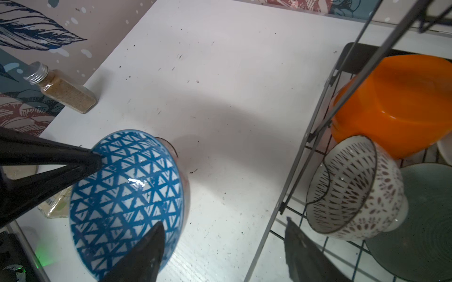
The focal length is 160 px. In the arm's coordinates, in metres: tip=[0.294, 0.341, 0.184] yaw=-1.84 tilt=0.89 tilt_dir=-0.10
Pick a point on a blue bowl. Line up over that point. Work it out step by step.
Blue bowl: pixel (131, 196)
Where the gripper would land: (245, 218)
Error right in the picture ≈ -0.117 m
Error up in the picture ≈ 0.024 m
Picture right, in the arm's axes = (cos(yaw), sin(yaw)) = (cos(-1.84), sin(-1.84)) = (-0.266, -0.964)
Picture up, in the arm's axes = (-sin(yaw), cos(yaw)) = (0.964, -0.266)
Move = error right × picture right + error up × picture up = -0.117 × (-0.266, -0.964) + 0.024 × (0.964, -0.266) = (0.054, 0.106) m
Target = tip + move = (0.294, 0.341) + (0.054, 0.106) = (0.348, 0.447) m
Distance to move = √(0.054² + 0.106²) = 0.119 m
Already lined up (within 0.02 m)? 0.119 ≥ 0.02, so no
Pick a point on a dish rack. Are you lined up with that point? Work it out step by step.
Dish rack: pixel (288, 207)
Where the gripper would land: (245, 218)
Error right in the picture ≈ 0.065 m
Error up in the picture ≈ 0.015 m
Picture right, in the arm's axes = (cos(yaw), sin(yaw)) = (cos(-1.84), sin(-1.84)) = (-0.266, -0.964)
Picture up, in the arm's axes = (-sin(yaw), cos(yaw)) = (0.964, -0.266)
Move = error right × picture right + error up × picture up = 0.065 × (-0.266, -0.964) + 0.015 × (0.964, -0.266) = (-0.003, -0.067) m
Target = tip + move = (0.294, 0.341) + (-0.003, -0.067) = (0.291, 0.274) m
Distance to move = √((-0.003)² + (-0.067)²) = 0.067 m
Lined up (within 0.02 m)? 0.067 ≥ 0.02, so no
